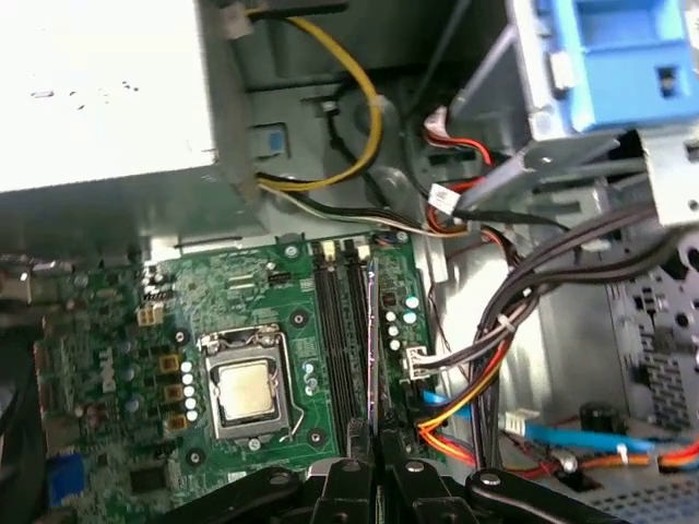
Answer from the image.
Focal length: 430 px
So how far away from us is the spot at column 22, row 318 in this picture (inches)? roughly 9.1 in
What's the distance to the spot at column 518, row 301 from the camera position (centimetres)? roughly 23.2 cm
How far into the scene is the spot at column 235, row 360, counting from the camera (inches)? roughly 10.5 in
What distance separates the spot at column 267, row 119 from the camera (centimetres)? roughly 29.7 cm
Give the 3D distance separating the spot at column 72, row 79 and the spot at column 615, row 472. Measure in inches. roughly 11.3 in
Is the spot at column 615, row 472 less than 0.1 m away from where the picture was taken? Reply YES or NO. NO
